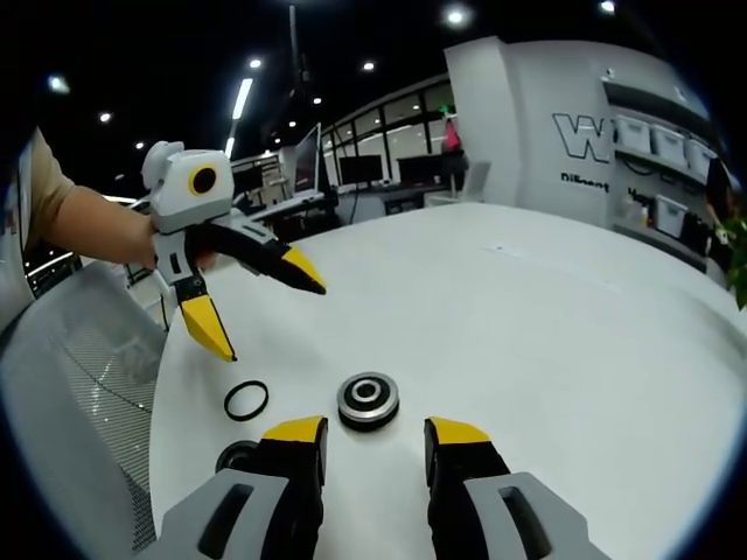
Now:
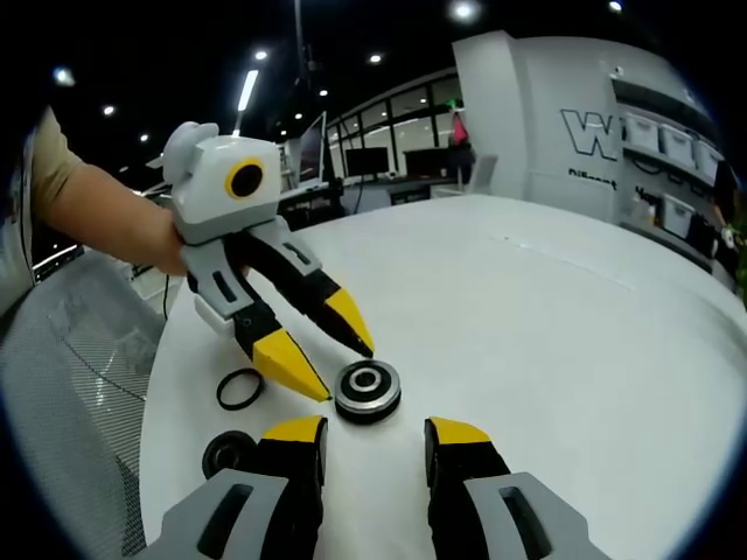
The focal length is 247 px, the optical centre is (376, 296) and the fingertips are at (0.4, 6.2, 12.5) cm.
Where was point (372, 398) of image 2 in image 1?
[373, 407]
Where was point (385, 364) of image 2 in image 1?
[384, 376]
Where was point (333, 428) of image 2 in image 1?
[334, 431]
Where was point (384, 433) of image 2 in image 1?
[384, 439]
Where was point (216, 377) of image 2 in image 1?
[223, 388]
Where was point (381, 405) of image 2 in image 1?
[381, 414]
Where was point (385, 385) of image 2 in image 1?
[385, 395]
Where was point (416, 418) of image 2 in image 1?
[414, 425]
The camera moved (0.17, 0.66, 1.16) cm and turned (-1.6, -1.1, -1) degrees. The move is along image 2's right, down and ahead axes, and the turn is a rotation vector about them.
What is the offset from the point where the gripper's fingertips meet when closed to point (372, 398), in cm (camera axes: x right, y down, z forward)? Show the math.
Match in image 1: (373, 407)
Lens distortion: small
Corrected for the turn = (373, 407) rotated by (1.6, 1.1, 1) degrees = (376, 399)
Disparity in x = 376 − 372 = 4 px, too small to triangulate
Estimated depth ≈ 13.3 cm
Right of the camera ≈ -0.2 cm
Down from the camera ≈ 5.8 cm
From the fingertips = (right, down, depth) − fingertips = (-0.2, 5.8, 13.3) − (0.4, 6.2, 12.5) = (-0.6, -0.4, 0.8) cm
Between the fingers? maybe
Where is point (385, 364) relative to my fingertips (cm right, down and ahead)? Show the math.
Match in image 1: (384, 376)
Lens distortion: small
Corrected for the turn = (384, 376) rotated by (1.6, 1.1, 1) degrees = (387, 369)
Disparity in y = 369 − 364 = 5 px, too small to triangulate
Estimated depth ≈ 15.6 cm
Right of the camera = (x − centre x) × depth ÷ focal length = (385 − 376) × 15.6 ÷ 247 = 0.6 cm
Down from the camera = (y − centre y) × depth ÷ focal length = (364 − 296) × 15.6 ÷ 247 = 4.3 cm
From the fingertips = (right, down, depth) − fingertips = (0.6, 4.3, 15.6) − (0.4, 6.2, 12.5) = (0.2, -1.9, 3.1) cm
Between the fingers? no
